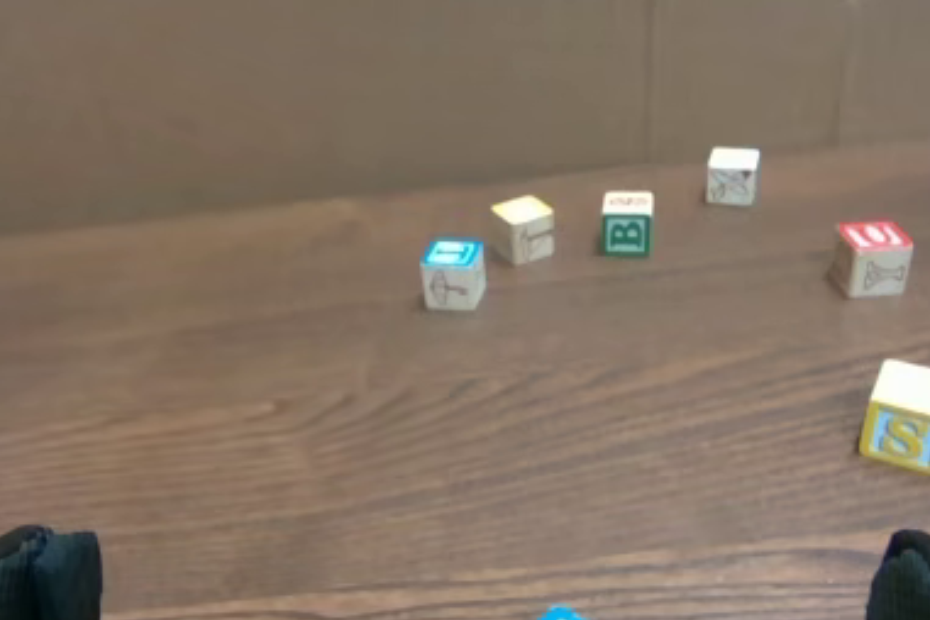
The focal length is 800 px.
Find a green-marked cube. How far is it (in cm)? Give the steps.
Location: (626, 206)
Edges: (627, 191), (627, 255)
Size in the image = 255 − 191 = 64 px
Actual size ≈ 4.0 cm
Depth = focal length × actual size / size in the image = 800 × 4.0 / 64 = 50.0 cm
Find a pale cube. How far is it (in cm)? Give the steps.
Location: (919, 391)
Edges: (899, 464), (923, 367)
Size in the image = √((923 − 899)² + (464 − 367)²) = 100 px
Actual size ≈ 4.1 cm
Depth = focal length × actual size / size in the image = 800 × 4.1 / 100 = 32.8 cm
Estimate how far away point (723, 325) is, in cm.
42.4
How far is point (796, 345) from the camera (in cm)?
40.2
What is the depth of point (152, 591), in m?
0.307
